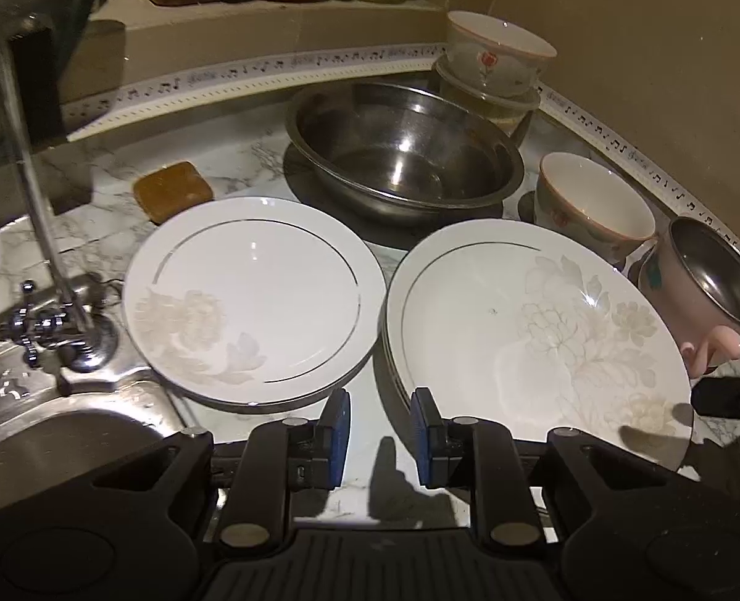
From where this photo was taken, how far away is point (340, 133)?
385 mm
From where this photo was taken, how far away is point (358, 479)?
217 mm
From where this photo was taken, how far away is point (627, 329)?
292 mm
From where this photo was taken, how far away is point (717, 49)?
285 mm
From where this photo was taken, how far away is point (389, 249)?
327 mm
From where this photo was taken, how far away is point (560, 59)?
420 mm
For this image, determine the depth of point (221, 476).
92 mm
